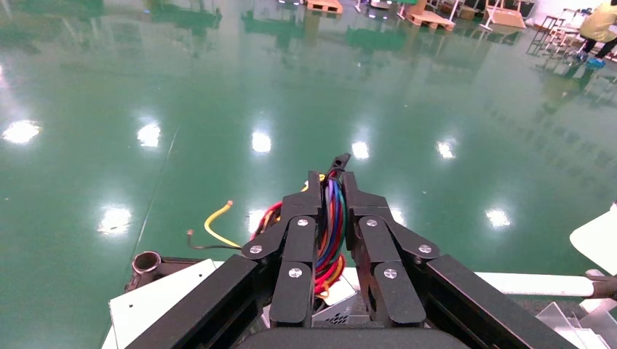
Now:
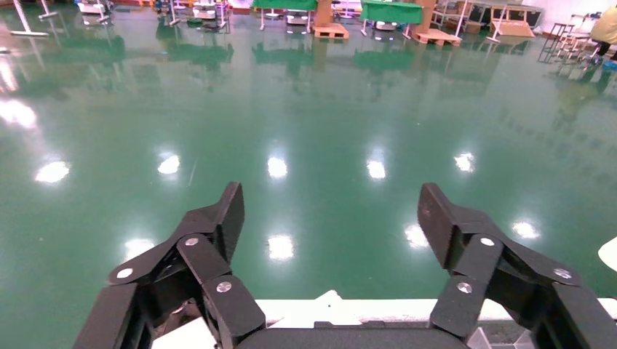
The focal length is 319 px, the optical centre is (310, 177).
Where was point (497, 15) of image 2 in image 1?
[492, 2]
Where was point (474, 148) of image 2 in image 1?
[458, 135]
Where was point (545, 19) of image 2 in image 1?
[538, 10]
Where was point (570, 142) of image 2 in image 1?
[548, 134]
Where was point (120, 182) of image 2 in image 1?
[95, 145]
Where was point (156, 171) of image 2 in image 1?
[134, 135]
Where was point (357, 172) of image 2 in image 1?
[341, 150]
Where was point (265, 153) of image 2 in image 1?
[250, 124]
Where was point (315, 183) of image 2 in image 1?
[299, 158]
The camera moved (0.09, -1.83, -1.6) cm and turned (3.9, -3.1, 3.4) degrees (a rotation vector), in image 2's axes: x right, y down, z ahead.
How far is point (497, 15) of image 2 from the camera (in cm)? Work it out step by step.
Match in image 1: (492, 2)
Lens distortion: small
Corrected for the turn = (492, 2) rotated by (-3.9, 3.1, -3.4) degrees = (498, 14)
Parallax in x = 498 − 497 = 1 px, too small to triangulate
Depth ≈ 791.4 cm
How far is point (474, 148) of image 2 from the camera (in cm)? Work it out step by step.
Match in image 1: (458, 135)
Lens distortion: small
Corrected for the turn = (458, 135) rotated by (-3.9, 3.1, -3.4) degrees = (476, 147)
Parallax in x = 476 − 474 = 2 px, too small to triangulate
Depth ≈ 264.3 cm
